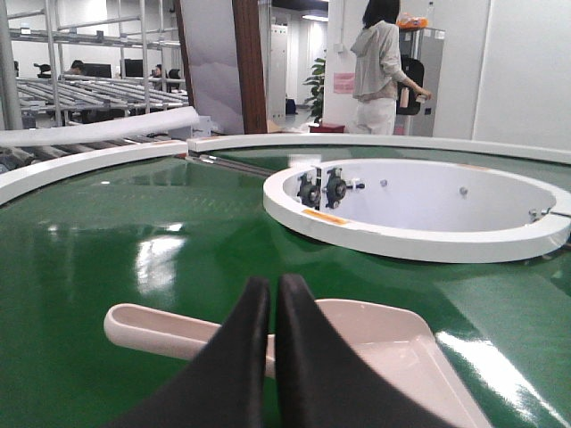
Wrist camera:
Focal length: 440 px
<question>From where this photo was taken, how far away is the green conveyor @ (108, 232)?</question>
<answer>Roughly 70.6 cm</answer>
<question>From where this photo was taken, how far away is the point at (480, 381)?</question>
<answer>Roughly 38.5 cm</answer>
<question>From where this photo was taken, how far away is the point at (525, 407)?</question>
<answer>Roughly 35.4 cm</answer>
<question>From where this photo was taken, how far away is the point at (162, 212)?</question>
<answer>Roughly 80.7 cm</answer>
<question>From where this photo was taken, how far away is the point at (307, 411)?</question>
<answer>Roughly 6.7 cm</answer>
